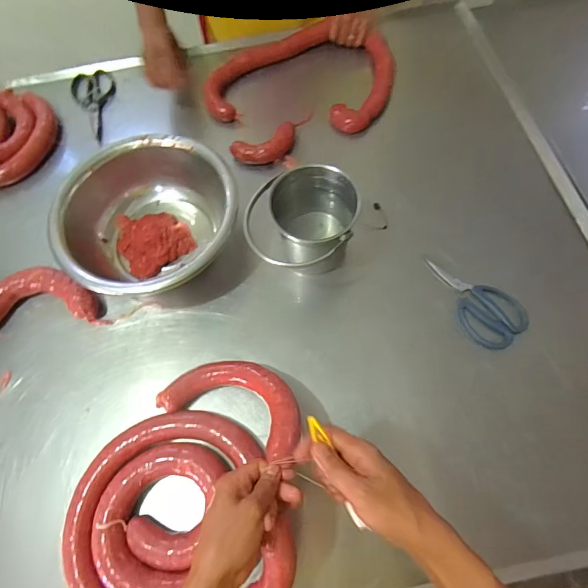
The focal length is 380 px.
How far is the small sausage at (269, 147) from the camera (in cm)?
75.9
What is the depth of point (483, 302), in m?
0.619
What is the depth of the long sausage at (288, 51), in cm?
80.8
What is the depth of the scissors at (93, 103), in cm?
84.0
